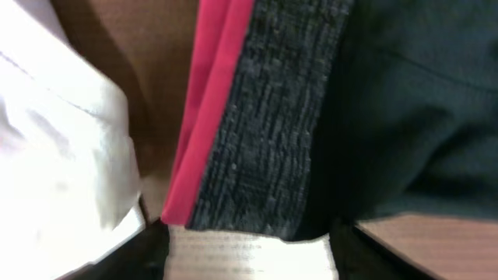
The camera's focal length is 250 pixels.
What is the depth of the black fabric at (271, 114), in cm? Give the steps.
True size ≈ 3.3 cm
Endpoints: (228, 101), (313, 127)
Apparent size = sqrt((313 - 228)^2 + (127 - 101)^2) = 89 px
Distance = focal length * true size / apparent size = 250 * 3.3 / 89 = 9.3 cm
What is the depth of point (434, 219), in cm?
12.3
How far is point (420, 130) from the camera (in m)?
0.102
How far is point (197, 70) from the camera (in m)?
0.087
